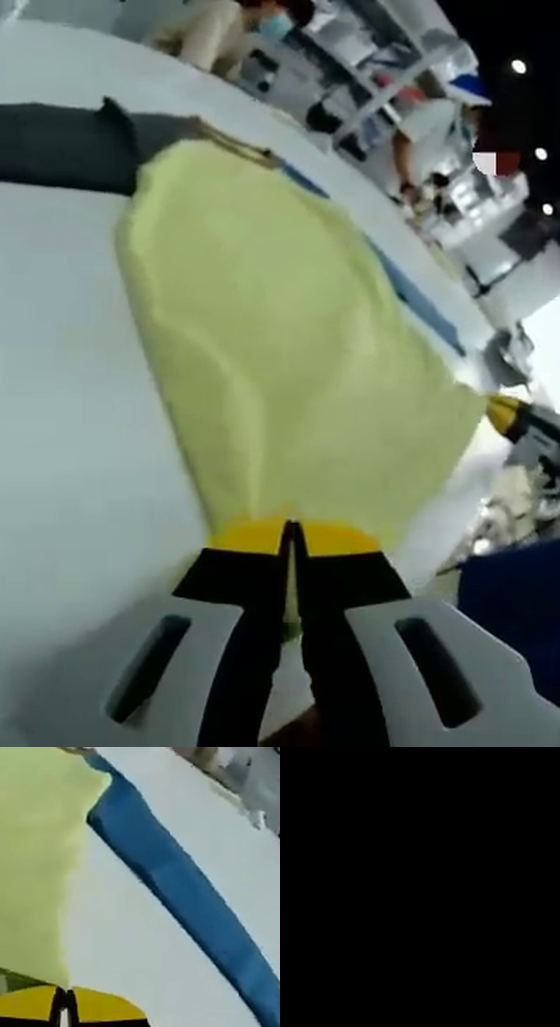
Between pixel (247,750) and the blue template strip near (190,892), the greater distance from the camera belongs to pixel (247,750).
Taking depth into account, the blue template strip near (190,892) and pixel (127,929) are 116 millimetres apart.
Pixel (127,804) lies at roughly 380 millimetres from the camera.
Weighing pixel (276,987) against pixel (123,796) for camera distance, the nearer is pixel (276,987).
